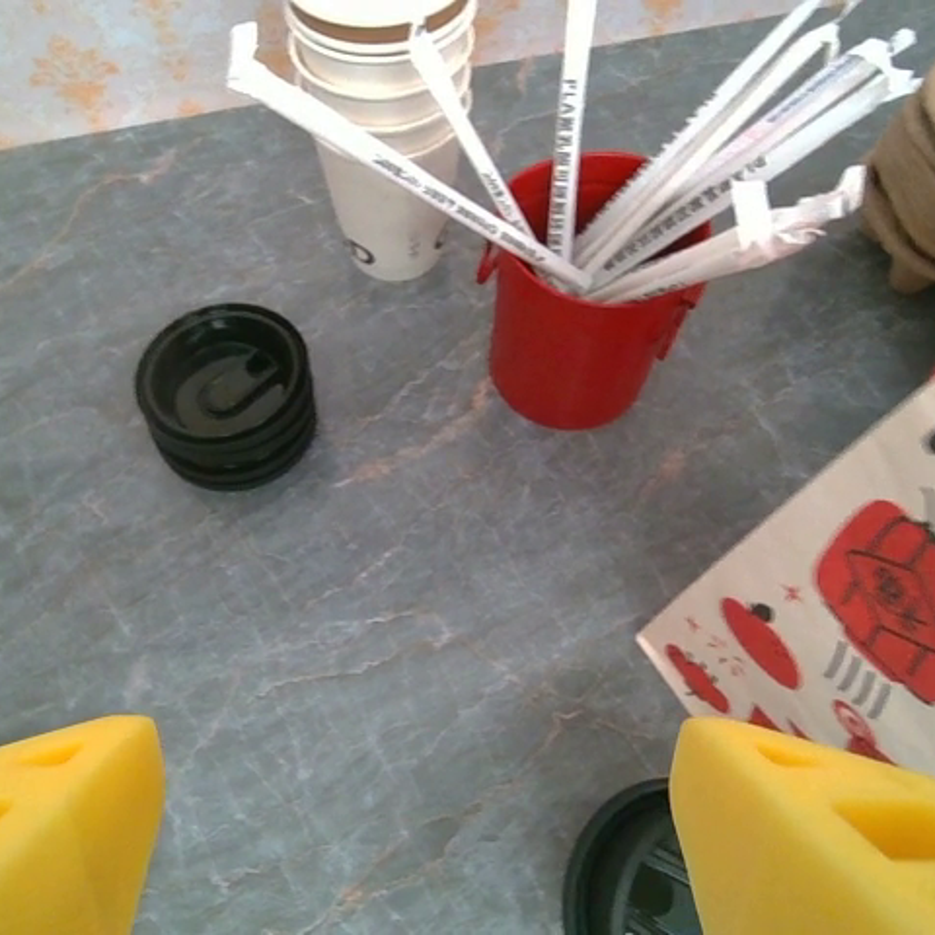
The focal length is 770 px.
The side-to-side move that centers the gripper on the lid @ (223,380) is 4 inches to the left.
Relative to the jaws, the side-to-side position of the cup @ (573,359) is 3 inches to the right.
The paper bag @ (867,628) lies ahead of the gripper tips, along the gripper axis, by 4 inches.
Measured left/right from the fingertips, the paper bag @ (867,628) sits 5 inches to the right.
The lid @ (223,380) lies ahead of the gripper tips, along the gripper axis, by 12 inches.
